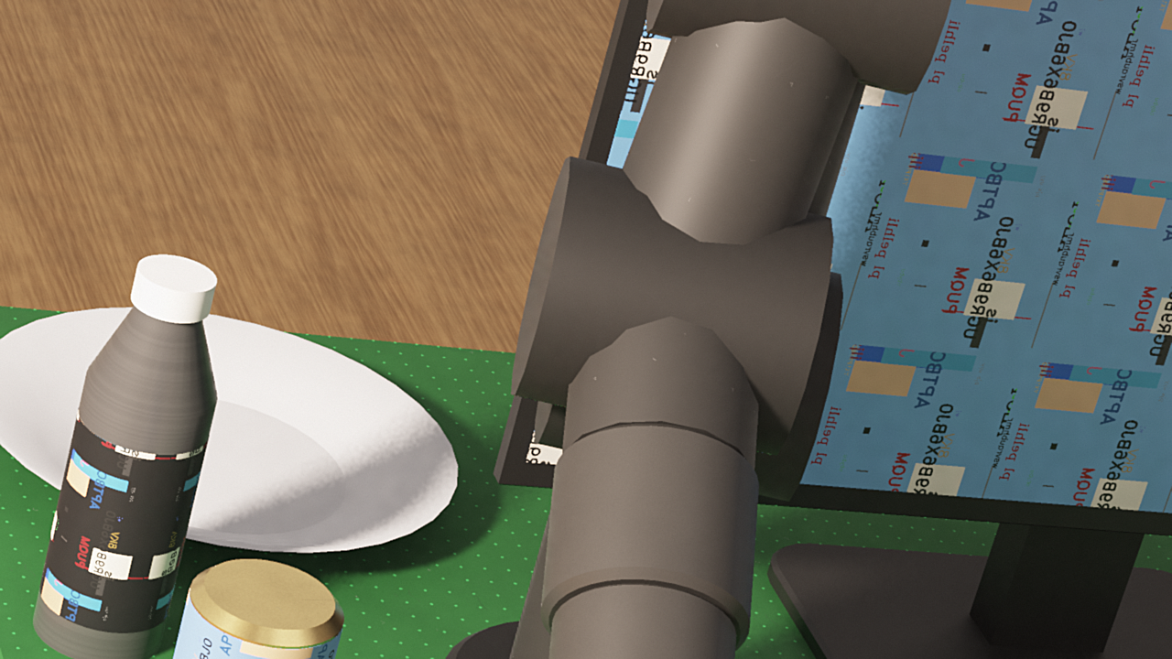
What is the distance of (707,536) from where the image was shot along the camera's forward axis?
130.2cm

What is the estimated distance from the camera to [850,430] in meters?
1.596

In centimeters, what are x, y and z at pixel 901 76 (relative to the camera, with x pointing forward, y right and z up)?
(136.4, 11.0, 8.8)

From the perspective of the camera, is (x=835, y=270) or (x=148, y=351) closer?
(x=148, y=351)

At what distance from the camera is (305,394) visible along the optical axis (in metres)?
1.734

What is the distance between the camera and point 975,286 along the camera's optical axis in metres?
1.580

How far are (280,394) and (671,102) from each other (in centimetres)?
42.0

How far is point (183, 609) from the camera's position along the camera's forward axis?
61.56 inches

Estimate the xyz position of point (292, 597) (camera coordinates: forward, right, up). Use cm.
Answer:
(132.1, -9.9, -9.0)

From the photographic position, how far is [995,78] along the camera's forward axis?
1.535 meters

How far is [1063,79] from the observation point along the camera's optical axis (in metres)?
1.544

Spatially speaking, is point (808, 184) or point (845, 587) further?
point (845, 587)

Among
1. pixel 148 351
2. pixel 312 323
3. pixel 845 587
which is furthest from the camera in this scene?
pixel 312 323

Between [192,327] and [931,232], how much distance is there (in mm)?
302

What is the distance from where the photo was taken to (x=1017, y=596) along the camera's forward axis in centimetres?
167.5

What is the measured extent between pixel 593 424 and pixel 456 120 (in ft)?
8.811

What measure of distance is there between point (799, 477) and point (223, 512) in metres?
0.311

